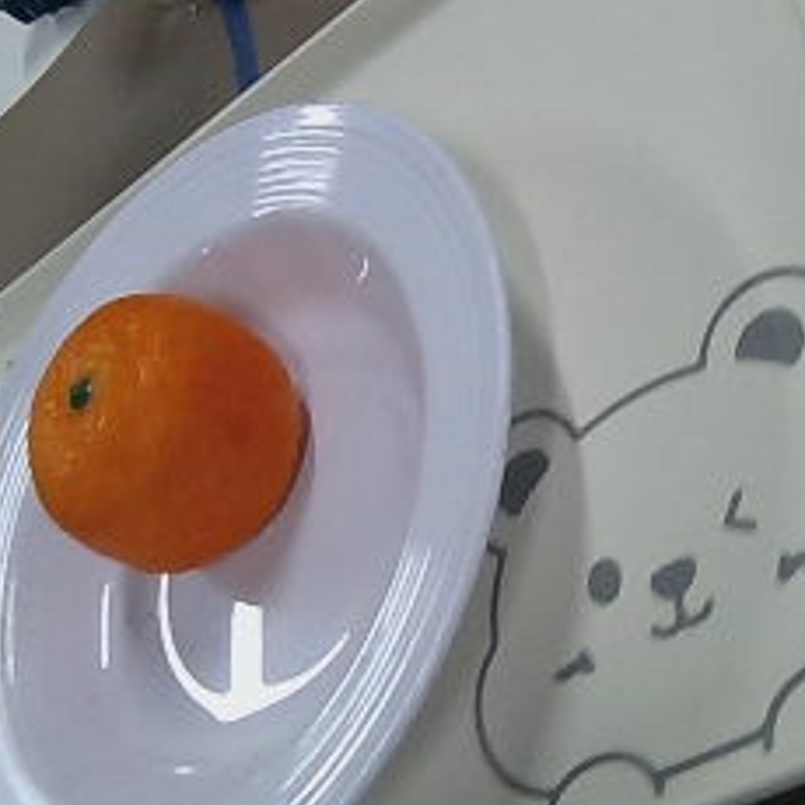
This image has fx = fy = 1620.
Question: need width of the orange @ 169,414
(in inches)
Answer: Maybe 2.8 in.

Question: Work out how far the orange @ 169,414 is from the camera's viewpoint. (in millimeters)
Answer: That's 405 mm.

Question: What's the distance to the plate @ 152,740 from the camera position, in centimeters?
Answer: Roughly 42.7 cm from the viewpoint.

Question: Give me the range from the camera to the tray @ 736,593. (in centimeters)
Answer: Around 32.9 cm.

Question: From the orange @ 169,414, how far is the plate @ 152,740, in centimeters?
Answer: Approximately 8.9 cm.

